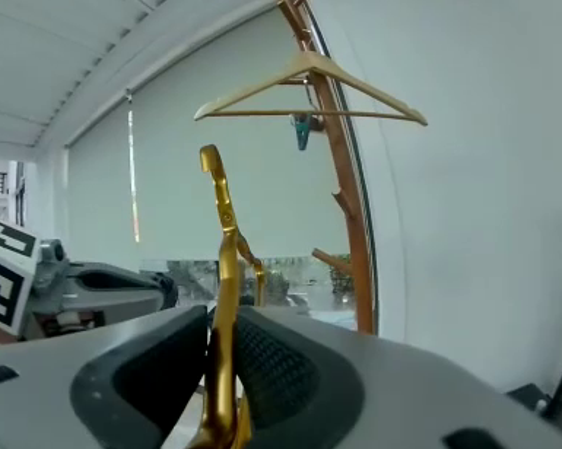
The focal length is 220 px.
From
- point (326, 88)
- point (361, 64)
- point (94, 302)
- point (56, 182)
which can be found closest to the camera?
point (94, 302)

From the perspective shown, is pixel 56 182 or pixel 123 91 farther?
pixel 56 182

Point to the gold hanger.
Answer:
[222, 302]

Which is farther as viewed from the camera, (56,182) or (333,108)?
(56,182)

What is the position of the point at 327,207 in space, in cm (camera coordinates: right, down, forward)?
(24.8, -8.6, 119.6)

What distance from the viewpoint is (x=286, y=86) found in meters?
1.19

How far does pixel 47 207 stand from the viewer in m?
2.23

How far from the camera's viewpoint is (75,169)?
2136 millimetres

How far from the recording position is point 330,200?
1186mm

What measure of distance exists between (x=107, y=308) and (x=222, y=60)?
5.593 feet

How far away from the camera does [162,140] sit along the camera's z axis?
1.52 m

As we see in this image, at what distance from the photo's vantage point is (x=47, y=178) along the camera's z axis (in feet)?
7.25

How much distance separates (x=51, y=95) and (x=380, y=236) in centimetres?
359.5

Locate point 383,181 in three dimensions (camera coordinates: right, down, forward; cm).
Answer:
(42.4, -16.7, 90.5)

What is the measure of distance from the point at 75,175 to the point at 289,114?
3.38m

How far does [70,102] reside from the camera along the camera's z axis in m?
1.65

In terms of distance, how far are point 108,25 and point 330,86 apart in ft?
7.06

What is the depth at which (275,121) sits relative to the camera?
1.23 m
